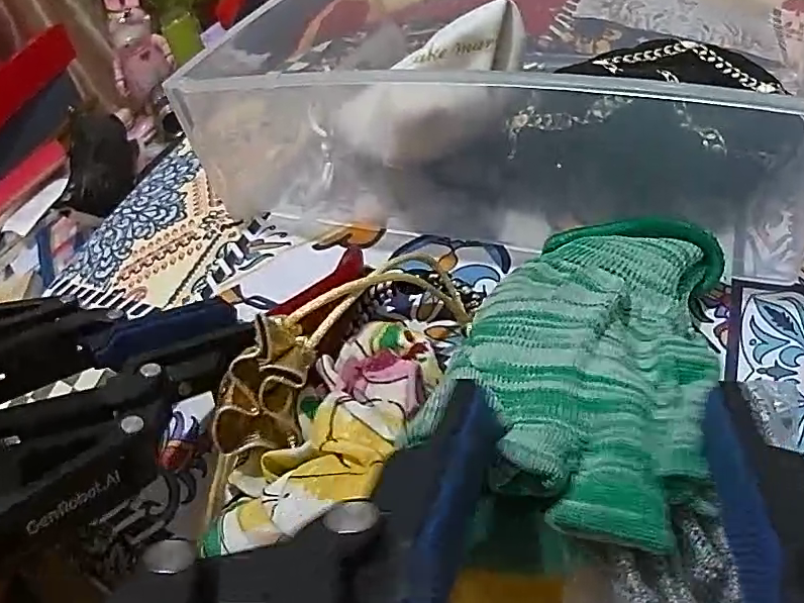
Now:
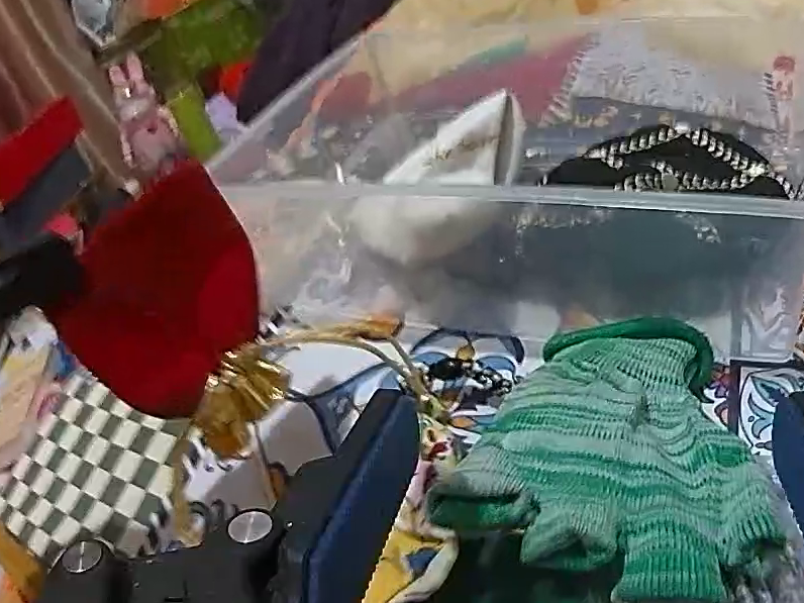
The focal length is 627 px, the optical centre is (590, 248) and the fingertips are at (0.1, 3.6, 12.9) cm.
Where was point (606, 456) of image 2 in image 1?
[564, 366]
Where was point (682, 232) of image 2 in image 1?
[686, 140]
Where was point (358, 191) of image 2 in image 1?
[343, 81]
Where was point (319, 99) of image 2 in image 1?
[315, 24]
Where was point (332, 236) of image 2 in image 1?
[316, 140]
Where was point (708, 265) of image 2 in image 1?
[711, 180]
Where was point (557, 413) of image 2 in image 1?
[521, 323]
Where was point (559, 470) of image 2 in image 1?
[516, 387]
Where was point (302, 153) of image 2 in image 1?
[291, 58]
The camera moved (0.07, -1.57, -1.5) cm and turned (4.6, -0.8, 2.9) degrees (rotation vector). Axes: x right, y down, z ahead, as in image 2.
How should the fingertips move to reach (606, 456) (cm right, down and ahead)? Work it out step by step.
Match in image 1: (564, 366)
Lens distortion: too large to triangulate
Estimated depth ≈ 14.0 cm
Right of the camera ≈ 0.4 cm
Down from the camera ≈ 4.8 cm
From the fingertips = (right, down, depth) − fingertips = (0.4, 4.8, 14.0) − (0.1, 3.6, 12.9) = (0.3, 1.2, 1.1) cm
Between the fingers? maybe
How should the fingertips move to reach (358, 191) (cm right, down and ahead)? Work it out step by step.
Match in image 1: (343, 81)
Lens distortion: too large to triangulate
Estimated depth ≈ 20.9 cm
Right of the camera ≈ -8.2 cm
Down from the camera ≈ -2.0 cm
From the fingertips = (right, down, depth) − fingertips = (-8.2, -2.0, 20.9) − (0.1, 3.6, 12.9) = (-8.3, -5.6, 8.0) cm
Between the fingers? no
